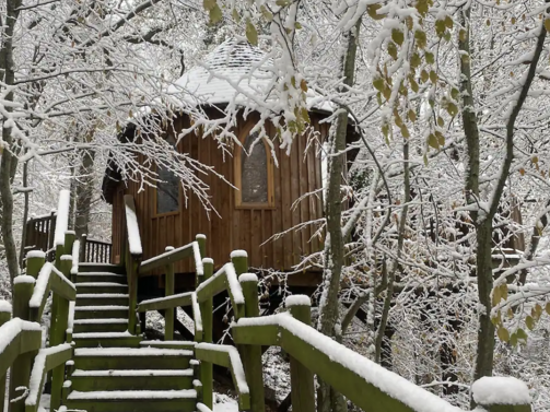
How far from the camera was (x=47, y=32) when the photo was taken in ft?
21.0

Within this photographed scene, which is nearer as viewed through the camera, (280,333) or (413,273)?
(280,333)

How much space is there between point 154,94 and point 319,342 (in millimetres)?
4243

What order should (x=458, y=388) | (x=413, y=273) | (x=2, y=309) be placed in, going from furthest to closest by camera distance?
1. (x=458, y=388)
2. (x=413, y=273)
3. (x=2, y=309)

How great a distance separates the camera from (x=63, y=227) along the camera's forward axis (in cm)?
848

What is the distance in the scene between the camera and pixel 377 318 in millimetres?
11486

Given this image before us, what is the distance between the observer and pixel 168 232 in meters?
9.89

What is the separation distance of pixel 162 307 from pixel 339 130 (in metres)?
3.46

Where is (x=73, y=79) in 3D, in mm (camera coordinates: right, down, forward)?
(-2265, -1430, 6230)

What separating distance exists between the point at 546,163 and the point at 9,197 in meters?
5.18

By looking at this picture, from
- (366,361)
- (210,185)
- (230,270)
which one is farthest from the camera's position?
(210,185)

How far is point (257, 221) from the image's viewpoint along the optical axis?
30.8ft

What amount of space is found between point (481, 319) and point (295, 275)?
5.14 metres

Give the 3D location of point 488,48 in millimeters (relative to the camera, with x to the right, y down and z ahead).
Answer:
(3317, -2461, 9158)

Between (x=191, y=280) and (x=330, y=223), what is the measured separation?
5.20 meters

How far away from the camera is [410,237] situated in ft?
29.6

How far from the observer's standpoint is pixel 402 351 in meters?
12.2

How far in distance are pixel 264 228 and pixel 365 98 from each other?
14.2ft

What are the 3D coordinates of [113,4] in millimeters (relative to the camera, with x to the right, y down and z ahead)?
(-1915, -2382, 6589)

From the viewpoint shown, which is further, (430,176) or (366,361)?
(430,176)

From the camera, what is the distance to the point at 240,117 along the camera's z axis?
974 centimetres

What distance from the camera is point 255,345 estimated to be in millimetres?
3688
